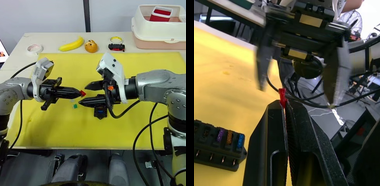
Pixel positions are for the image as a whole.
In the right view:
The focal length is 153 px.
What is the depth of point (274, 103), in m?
0.086
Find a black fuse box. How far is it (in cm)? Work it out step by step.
Location: (204, 143)
Opposite edges: (201, 163), (210, 124)
Apparent size = √((210 − 201)² + (163 − 124)²) = 40 px
Physical size ≈ 4.8 cm
Distance = focal length × physical size ÷ apparent size = 153 × 4.8 ÷ 40 = 18.4 cm
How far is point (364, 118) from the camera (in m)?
0.489
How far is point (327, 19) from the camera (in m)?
0.125
